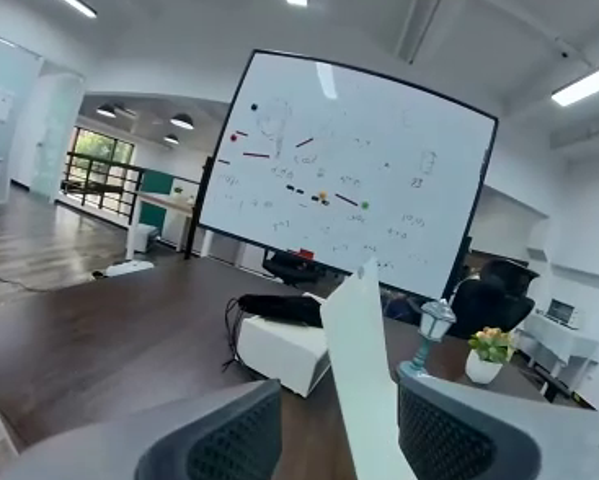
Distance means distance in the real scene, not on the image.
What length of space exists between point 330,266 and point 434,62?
3.325 m

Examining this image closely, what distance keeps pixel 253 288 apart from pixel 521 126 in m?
4.004

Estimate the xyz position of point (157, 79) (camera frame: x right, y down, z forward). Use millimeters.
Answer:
(-2174, -2406, 3187)

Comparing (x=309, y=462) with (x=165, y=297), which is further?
(x=165, y=297)

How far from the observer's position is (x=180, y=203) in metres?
2.335

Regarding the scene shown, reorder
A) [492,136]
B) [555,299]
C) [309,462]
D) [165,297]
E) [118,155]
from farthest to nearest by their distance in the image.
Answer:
[118,155], [555,299], [492,136], [165,297], [309,462]

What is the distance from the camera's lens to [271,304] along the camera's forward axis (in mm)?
445

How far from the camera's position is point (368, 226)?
980mm

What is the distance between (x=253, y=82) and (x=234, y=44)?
2.815m

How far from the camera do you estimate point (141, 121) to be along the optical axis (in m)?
4.424

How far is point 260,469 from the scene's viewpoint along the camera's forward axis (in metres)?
0.067

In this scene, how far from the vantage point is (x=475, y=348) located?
485mm

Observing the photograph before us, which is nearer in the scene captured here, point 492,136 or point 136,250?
point 492,136

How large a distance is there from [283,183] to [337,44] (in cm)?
291.8

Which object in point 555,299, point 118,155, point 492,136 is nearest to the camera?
point 492,136

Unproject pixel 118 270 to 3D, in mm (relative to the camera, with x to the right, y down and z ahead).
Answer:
(-1350, 199, 1648)

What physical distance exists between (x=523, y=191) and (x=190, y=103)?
16.111ft

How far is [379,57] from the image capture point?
106.05 inches

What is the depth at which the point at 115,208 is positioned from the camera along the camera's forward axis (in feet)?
12.649

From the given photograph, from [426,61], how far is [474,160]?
269.2 centimetres

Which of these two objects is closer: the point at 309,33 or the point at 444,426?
the point at 444,426

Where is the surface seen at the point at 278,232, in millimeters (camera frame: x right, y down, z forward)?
(-92, -32, 1061)

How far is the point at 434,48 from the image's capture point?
7.316 ft
